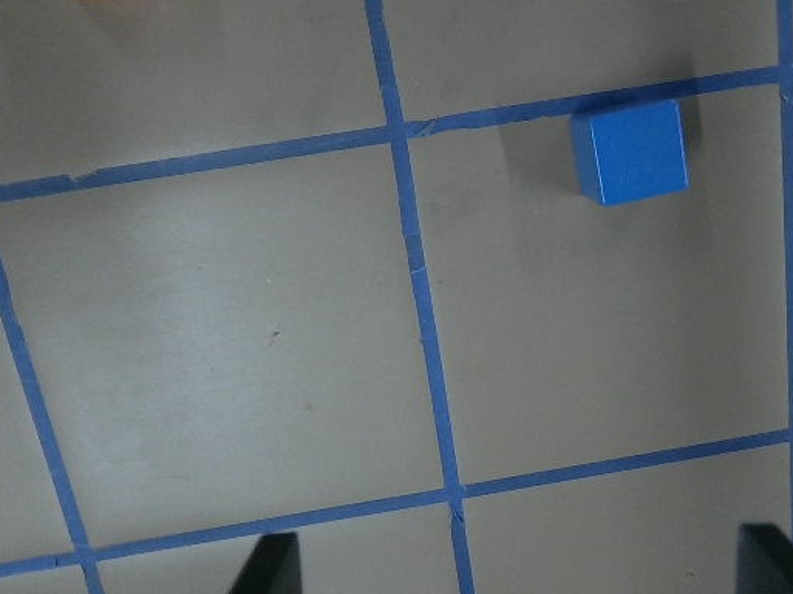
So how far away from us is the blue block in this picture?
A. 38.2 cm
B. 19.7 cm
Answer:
A.
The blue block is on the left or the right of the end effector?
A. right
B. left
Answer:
A.
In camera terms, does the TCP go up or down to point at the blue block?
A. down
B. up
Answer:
B.
